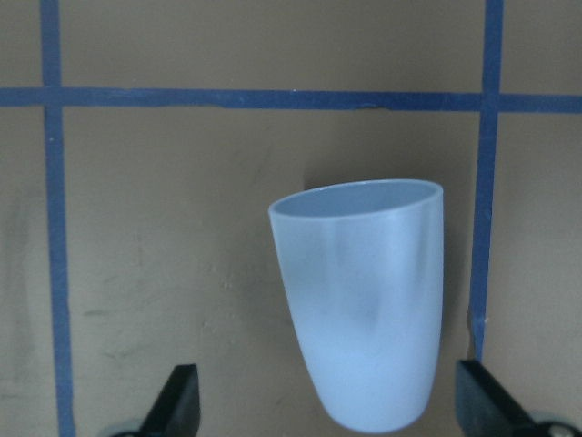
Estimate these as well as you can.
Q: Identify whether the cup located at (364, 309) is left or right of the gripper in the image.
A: Right!
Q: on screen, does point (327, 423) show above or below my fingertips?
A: Point (327, 423) appears below the fingertips in the shot.
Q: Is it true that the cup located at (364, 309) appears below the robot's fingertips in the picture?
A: No.
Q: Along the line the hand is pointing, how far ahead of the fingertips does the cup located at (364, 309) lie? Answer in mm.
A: Still 12 mm.
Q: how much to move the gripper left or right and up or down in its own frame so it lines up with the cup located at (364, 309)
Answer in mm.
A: Shift 17 mm right and 20 mm up.
